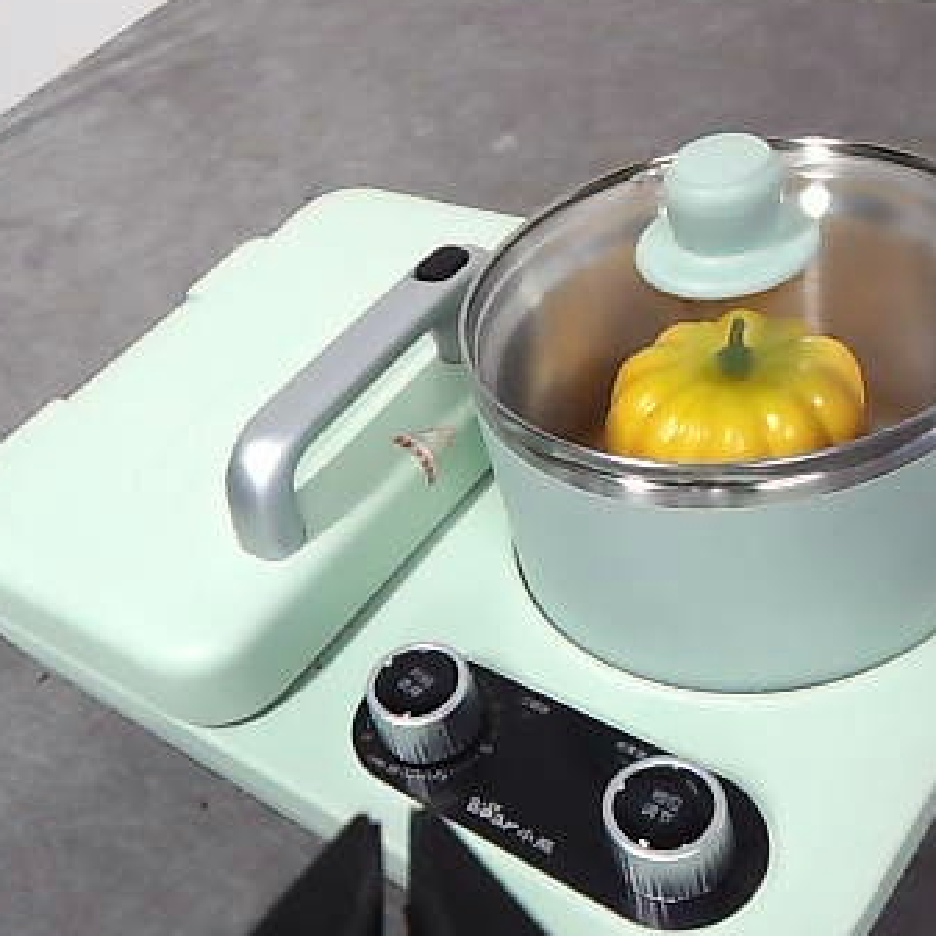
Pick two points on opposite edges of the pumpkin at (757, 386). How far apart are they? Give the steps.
True span: about 7.7 cm
Edges: (612, 386), (865, 386)
Apparent span = 865 - 612 = 253 px
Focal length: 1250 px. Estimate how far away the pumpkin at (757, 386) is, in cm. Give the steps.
Depth = focal length * true span / apparent span = 1250 * 7.7 / 253 = 38.0 cm
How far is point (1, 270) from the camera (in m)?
0.796
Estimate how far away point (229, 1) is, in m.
1.025
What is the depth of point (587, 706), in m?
0.385
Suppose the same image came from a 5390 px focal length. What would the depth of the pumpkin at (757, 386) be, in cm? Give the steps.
Depth = focal length * true span / apparent span = 5390 * 7.7 / 253 = 164.0 cm
